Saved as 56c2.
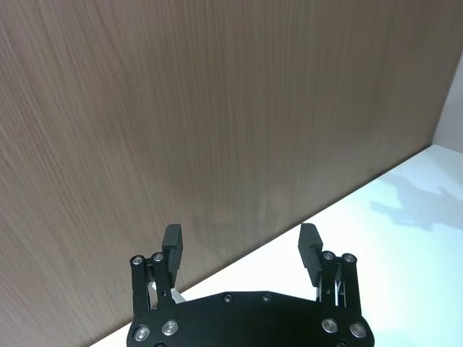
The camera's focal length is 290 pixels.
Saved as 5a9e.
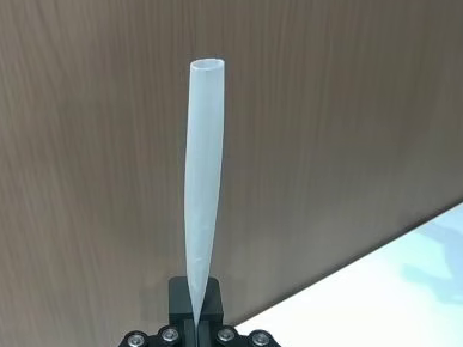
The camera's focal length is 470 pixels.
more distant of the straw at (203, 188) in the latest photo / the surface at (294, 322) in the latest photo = surface at (294, 322) in the latest photo
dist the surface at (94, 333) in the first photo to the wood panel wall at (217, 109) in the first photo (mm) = 306
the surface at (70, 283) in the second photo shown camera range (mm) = 350
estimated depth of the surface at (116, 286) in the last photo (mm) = 382
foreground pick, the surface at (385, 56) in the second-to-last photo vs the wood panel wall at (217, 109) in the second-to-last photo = wood panel wall at (217, 109) in the second-to-last photo
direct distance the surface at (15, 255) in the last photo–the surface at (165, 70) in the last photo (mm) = 168
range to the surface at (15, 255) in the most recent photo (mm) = 313
